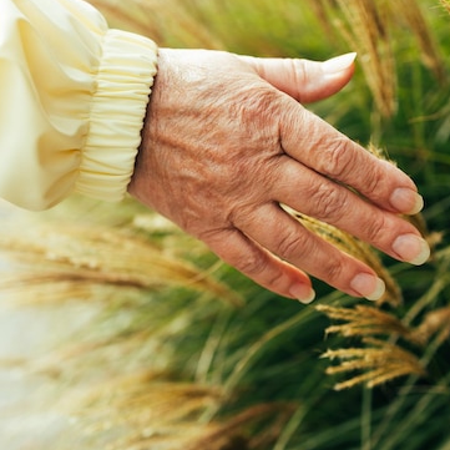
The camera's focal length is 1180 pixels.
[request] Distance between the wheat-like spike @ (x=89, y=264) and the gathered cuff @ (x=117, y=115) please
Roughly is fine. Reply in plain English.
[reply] My estimate is 5 inches.
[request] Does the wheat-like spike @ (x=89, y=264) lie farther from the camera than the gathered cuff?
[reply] Yes
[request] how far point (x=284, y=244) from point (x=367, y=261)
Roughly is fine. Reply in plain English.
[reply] 2 inches or so.
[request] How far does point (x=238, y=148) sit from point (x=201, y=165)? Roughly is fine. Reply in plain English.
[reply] I'd say 1 inch.
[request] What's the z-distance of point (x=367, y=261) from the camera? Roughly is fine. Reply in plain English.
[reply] 24 inches, roughly.
